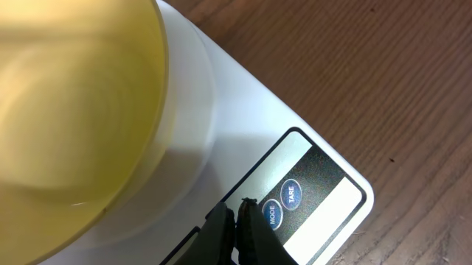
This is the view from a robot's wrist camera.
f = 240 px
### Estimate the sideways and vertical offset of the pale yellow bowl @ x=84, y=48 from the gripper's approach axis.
left 3.0 inches; up 2.3 inches

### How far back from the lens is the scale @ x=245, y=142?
5.0 inches

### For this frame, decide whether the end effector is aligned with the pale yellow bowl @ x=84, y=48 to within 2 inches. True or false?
false

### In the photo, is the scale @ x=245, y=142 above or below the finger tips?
above

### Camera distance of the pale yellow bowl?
4.6 inches

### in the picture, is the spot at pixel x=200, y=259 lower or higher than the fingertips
lower

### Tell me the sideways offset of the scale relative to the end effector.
right 0.2 inches

